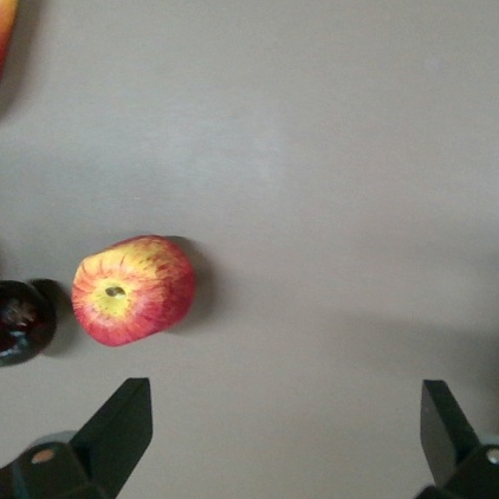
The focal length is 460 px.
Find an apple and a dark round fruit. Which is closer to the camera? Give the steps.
Apple: at (131, 290), depth ≈ 27.8 cm
Dark round fruit: at (4, 321), depth ≈ 30.6 cm
Depths: 27.8 < 30.6
Answer: apple
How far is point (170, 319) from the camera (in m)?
0.29
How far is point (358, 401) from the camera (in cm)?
33.3
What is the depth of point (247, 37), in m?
0.32
